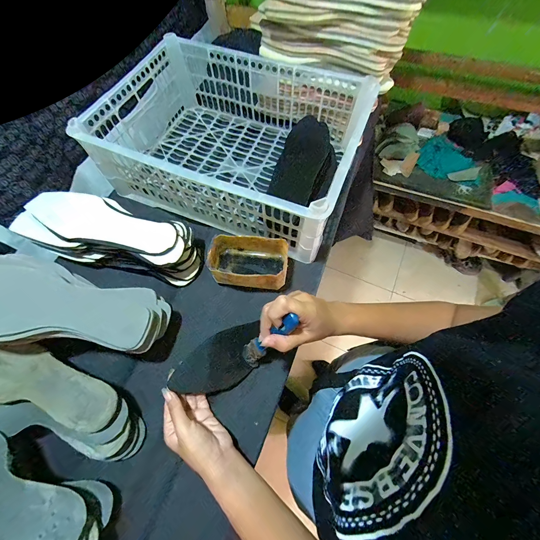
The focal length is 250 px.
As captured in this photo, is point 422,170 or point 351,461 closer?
point 351,461

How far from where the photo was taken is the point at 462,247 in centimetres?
116.5

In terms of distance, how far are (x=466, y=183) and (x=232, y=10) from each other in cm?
94.2

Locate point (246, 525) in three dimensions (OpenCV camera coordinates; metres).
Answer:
(-0.025, 0.281, 0.271)

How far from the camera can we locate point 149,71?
0.48m

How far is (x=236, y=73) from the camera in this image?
0.50 metres

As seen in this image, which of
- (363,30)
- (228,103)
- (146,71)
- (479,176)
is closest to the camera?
(363,30)

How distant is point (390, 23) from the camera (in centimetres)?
38.6

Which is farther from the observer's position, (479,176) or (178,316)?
(479,176)

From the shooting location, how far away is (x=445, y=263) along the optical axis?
1.44 metres

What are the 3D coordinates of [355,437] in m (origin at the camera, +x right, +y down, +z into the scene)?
(0.088, 0.172, 0.255)

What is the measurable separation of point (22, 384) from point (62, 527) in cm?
18.3

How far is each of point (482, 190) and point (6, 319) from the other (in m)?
1.19

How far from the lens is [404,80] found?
824mm

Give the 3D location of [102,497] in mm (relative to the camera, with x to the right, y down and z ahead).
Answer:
(-203, 275, 299)

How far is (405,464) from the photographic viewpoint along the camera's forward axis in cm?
18.8

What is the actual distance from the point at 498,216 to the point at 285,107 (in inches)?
30.91

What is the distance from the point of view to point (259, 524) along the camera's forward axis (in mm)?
275

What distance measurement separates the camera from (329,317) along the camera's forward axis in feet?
0.98

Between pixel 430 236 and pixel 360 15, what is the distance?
1.05 m

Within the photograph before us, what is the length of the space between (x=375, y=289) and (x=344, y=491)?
1265 mm

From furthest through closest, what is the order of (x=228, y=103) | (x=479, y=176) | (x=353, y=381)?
(x=479, y=176), (x=228, y=103), (x=353, y=381)

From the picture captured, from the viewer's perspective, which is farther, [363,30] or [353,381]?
[363,30]
